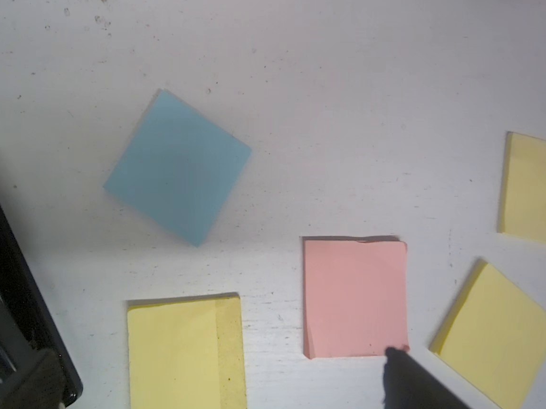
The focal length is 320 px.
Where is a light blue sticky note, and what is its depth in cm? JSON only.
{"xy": [175, 174], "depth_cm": 22.8}
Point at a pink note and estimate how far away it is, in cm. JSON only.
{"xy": [355, 319], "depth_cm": 22.8}
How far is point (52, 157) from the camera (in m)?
0.221
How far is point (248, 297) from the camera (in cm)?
22.8
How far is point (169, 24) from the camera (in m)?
0.237
